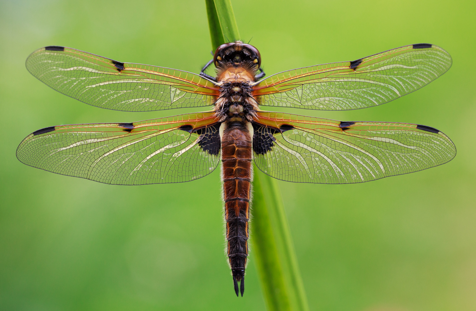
At full length, the dragonfly located at (236, 124) measures close to 0.07 meters.
